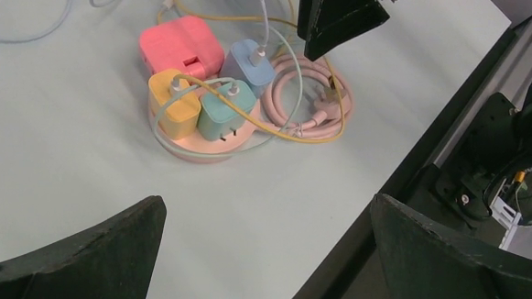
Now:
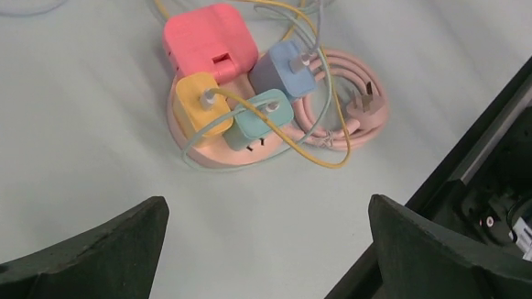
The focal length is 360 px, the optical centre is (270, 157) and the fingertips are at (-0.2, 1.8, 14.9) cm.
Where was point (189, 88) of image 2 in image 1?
[159, 82]
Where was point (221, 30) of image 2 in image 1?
[189, 38]
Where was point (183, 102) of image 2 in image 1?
[156, 95]
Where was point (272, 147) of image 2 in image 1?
[244, 136]
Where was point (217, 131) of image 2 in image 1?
[187, 117]
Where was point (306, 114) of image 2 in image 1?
[276, 109]
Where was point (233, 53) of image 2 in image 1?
[202, 56]
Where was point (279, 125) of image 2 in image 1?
[244, 109]
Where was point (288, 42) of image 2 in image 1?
[247, 41]
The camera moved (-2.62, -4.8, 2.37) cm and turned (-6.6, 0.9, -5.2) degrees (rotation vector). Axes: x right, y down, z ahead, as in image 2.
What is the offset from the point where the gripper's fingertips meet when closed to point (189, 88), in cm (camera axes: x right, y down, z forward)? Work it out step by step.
Match in image 1: (159, 82)
Lens distortion: small
Without the rotation = (159, 82) rotated by (6.6, -0.9, 5.2) degrees = (158, 26)
Shift in y = 26 - 88 = -62 px
Pixels from centre = 26 - 157 = -131 px
Depth = (focal length · move down - pixels from centre · move ahead) / shift = (360 · (-4.8) - (-131) · 2.37) / (-62) = (-1728 - (-310.47)) / (-62) = -1417.53 / (-62) = 22.9 cm
Right of the camera = (x - centre x) · depth / focal length = (189 - 270) · 22.9 / 360 = -5.2 cm
Down from the camera = (y - centre y) · depth / focal length = (88 - 157) · 22.9 / 360 = -4.4 cm
From the fingertips = (right, down, depth) - fingertips = (-5.2, -4.4, 22.9) - (-0.2, 1.8, 14.9) = (-5.0, -6.2, 8.0) cm
Would the fingertips close on that exact spot? no
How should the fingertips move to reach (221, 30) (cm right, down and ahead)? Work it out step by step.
Match in image 1: (189, 38)
Lens distortion: small
Without the rotation = (189, 38) rotated by (6.6, -0.9, 5.2) degrees = (193, -18)
Shift in y = -18 - 30 = -48 px
Pixels from centre = -18 - 157 = -175 px
Depth = (focal length · move down - pixels from centre · move ahead) / shift = (360 · (-4.8) - (-175) · 2.37) / (-48) = (-1728 - (-414.75)) / (-48) = -1313.25 / (-48) = 27.4 cm
Right of the camera = (x - centre x) · depth / focal length = (221 - 270) · 27.4 / 360 = -3.7 cm
Down from the camera = (y - centre y) · depth / focal length = (30 - 157) · 27.4 / 360 = -9.7 cm
From the fingertips = (right, down, depth) - fingertips = (-3.7, -9.7, 27.4) - (-0.2, 1.8, 14.9) = (-3.5, -11.5, 12.5) cm
Would the fingertips close on that exact spot? no
